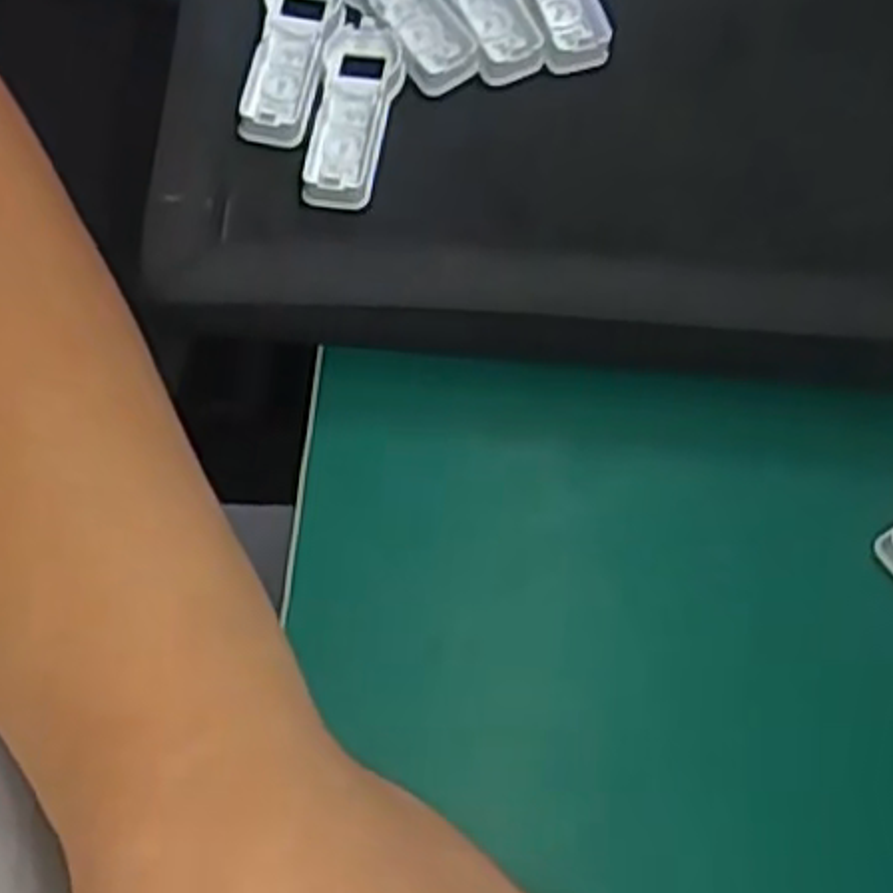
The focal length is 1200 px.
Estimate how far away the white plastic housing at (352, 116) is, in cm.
33.3
